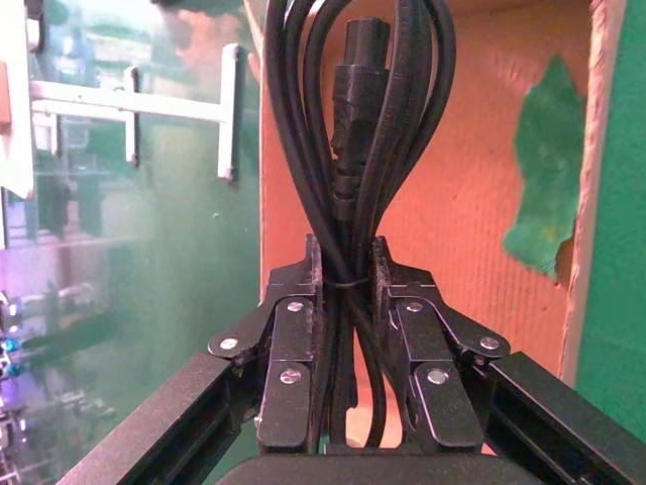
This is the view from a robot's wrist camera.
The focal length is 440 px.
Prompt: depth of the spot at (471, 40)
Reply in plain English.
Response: Approximately 24.4 centimetres.

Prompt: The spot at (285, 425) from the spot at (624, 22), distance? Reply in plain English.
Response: They're about 22.1 centimetres apart.

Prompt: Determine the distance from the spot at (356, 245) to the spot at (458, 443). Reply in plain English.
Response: Looks like 7.6 centimetres.

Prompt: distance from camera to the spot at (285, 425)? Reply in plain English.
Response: Roughly 8.2 centimetres from the viewpoint.

